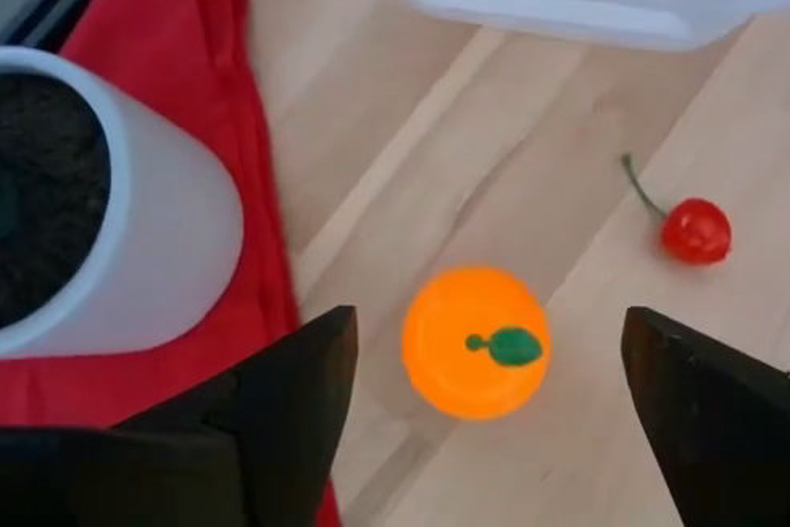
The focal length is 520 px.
State the distance between the gripper fingertips and the white pot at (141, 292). Give it in m. Answer in a sentence.
Measured at the fingertips, my distance to the white pot is 0.117 metres.
How far apart are the jaw tips and the orange toy fruit? Give it in m. Answer in a sentence.
From the fingertips, the distance to the orange toy fruit comes to 0.056 metres.
